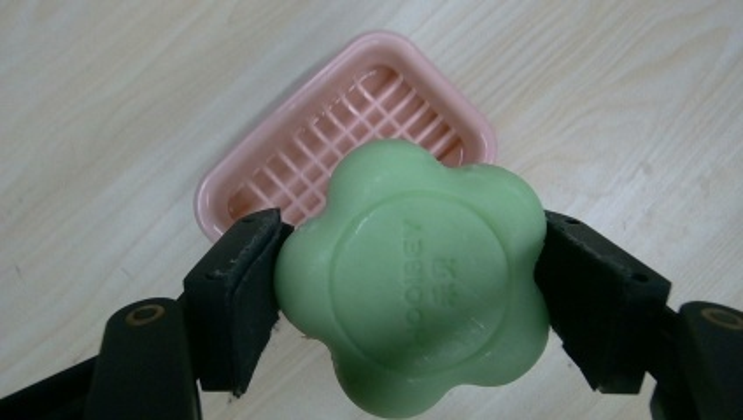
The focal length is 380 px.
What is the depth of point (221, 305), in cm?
6.7
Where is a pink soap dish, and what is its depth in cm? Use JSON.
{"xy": [377, 95], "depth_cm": 18.4}
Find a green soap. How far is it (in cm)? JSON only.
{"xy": [405, 286], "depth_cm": 7.9}
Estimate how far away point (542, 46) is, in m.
0.203
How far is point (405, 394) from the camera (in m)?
0.082
